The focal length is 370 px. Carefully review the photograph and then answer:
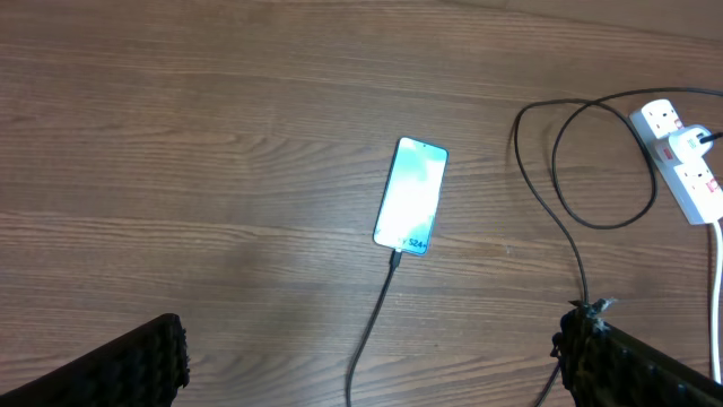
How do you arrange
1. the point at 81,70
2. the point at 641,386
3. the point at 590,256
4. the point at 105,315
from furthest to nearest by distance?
1. the point at 590,256
2. the point at 81,70
3. the point at 105,315
4. the point at 641,386

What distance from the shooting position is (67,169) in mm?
460

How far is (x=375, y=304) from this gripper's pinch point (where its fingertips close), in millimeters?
406

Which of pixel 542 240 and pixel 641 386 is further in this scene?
pixel 542 240

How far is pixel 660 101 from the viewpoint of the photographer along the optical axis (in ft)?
1.908

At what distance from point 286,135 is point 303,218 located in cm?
11.9

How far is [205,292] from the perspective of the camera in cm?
46.0

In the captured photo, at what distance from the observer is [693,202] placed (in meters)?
0.562

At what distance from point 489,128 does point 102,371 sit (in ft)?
1.865

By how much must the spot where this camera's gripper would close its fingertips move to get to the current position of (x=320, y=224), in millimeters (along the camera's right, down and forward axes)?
(-56, -6, 400)

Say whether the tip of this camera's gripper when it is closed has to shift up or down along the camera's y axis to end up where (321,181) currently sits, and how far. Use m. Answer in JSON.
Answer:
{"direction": "up", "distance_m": 0.065}

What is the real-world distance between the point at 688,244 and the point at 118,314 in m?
0.827

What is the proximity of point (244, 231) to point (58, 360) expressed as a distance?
25.5 cm

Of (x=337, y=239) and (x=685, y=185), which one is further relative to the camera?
(x=685, y=185)

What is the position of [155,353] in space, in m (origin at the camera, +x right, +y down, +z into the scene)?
(-0.045, 0.033, 0.079)

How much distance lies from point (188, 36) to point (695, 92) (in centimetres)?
83.1

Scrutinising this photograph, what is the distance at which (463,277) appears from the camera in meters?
0.513

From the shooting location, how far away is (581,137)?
0.580 m

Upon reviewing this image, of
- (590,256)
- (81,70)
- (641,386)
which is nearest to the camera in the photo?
(641,386)

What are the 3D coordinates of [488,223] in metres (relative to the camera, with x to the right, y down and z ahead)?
(0.183, 0.028, 0.532)

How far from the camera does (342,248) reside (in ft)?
1.623

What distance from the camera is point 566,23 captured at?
614 millimetres

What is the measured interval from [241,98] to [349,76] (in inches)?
6.23

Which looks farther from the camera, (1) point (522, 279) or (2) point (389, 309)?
(1) point (522, 279)

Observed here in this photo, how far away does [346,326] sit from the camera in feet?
1.569

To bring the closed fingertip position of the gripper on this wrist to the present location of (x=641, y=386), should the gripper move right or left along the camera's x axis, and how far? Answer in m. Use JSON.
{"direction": "right", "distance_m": 0.054}

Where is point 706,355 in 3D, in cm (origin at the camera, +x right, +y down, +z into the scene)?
(51.8, 22.8, 54.8)
